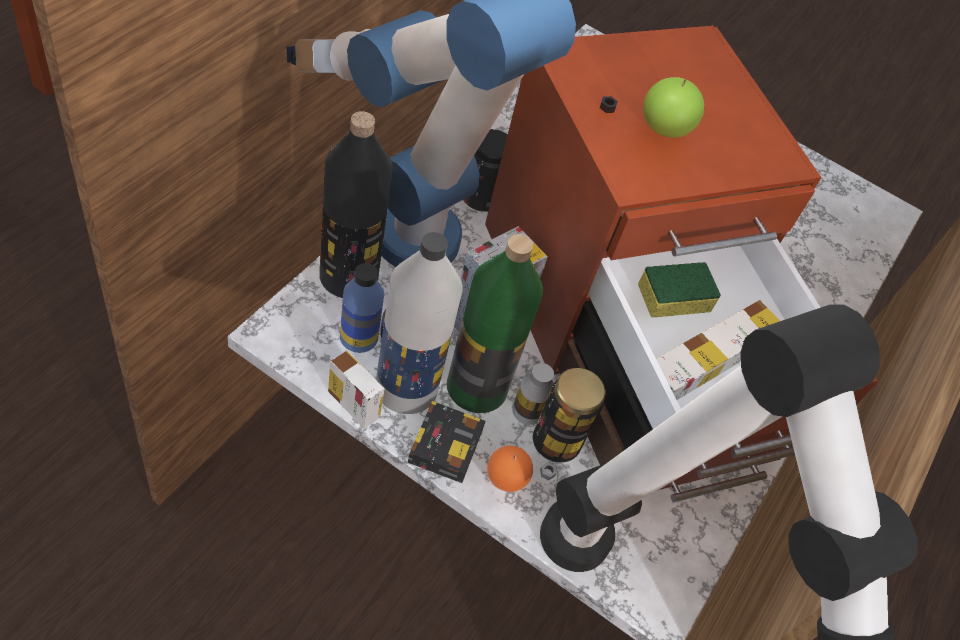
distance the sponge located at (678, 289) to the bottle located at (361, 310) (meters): 0.4
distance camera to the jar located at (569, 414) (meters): 1.2
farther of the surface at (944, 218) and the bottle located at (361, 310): surface at (944, 218)
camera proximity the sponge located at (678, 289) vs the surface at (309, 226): sponge located at (678, 289)
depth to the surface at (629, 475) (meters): 1.0
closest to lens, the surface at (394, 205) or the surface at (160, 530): surface at (394, 205)
